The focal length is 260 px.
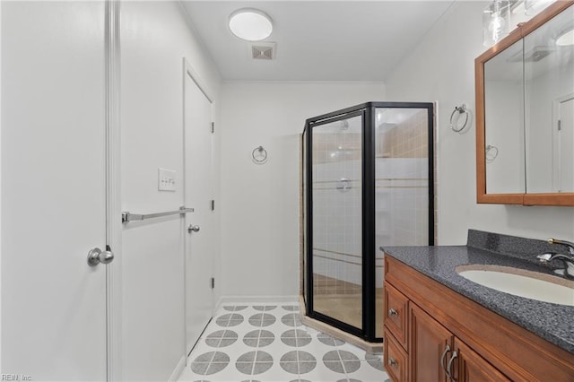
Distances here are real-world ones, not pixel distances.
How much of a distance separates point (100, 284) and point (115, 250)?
13 cm

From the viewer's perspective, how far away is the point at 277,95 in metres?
2.82

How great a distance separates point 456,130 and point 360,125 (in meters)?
0.65

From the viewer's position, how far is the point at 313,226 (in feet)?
7.94

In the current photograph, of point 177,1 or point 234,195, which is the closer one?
point 177,1

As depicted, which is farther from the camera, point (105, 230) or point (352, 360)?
point (352, 360)

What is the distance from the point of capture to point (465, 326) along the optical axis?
2.76ft

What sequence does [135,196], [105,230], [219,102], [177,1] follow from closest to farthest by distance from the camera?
[105,230], [135,196], [177,1], [219,102]

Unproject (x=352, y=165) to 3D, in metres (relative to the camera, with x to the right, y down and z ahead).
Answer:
(0.56, -0.22, 2.19)

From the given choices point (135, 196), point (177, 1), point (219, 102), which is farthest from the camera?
point (219, 102)

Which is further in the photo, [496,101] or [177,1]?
[177,1]

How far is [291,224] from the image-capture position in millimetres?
2811

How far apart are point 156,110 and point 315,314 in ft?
6.71

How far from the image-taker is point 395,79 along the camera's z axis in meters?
2.59

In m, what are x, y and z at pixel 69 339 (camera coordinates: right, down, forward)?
(-0.69, 0.47, 0.81)

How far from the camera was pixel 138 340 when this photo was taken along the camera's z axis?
119 cm

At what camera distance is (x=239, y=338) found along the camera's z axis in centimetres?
207

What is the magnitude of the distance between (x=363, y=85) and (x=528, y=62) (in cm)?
180

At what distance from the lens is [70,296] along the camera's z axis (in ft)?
2.67

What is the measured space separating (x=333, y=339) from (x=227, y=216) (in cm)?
156

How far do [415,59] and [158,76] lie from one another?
2.06m

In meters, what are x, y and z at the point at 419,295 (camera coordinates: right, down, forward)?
(0.59, 0.46, 1.13)

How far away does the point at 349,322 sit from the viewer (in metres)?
2.10
